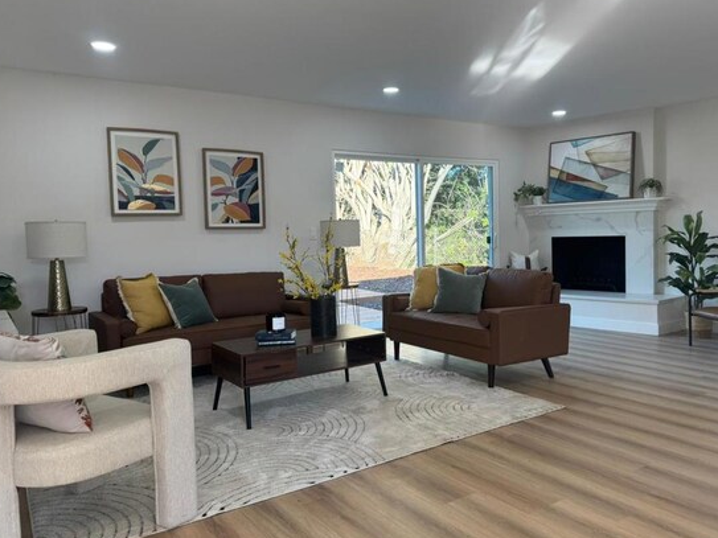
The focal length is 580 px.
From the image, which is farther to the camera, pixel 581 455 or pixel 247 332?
pixel 247 332

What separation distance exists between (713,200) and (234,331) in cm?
533

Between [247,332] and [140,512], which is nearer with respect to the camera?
[140,512]

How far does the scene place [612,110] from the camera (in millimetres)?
6729

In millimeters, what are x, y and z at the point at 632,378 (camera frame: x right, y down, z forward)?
(2179, 873, 4519)

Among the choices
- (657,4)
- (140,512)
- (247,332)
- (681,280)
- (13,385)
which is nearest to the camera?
(13,385)

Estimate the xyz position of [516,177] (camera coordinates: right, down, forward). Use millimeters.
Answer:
(2206, -1278, 7964)

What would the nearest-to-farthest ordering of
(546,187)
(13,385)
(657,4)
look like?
(13,385), (657,4), (546,187)

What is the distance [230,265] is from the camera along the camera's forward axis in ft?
18.9

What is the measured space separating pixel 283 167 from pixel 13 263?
101 inches

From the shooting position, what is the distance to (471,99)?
5.98 m

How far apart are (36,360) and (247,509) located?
1.09m

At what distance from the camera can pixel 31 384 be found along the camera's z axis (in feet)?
6.94

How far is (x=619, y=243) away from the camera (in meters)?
7.10

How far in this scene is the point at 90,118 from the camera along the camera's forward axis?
16.4 feet

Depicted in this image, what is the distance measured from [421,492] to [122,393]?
2.68 meters

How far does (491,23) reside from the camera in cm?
370

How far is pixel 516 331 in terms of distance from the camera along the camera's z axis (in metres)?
4.30

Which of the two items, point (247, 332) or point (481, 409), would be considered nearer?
point (481, 409)

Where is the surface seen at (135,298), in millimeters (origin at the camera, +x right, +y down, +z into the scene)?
(-1759, 228, 4628)

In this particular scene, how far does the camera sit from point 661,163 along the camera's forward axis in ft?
22.0

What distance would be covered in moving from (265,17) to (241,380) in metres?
2.26

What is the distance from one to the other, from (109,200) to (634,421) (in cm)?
448
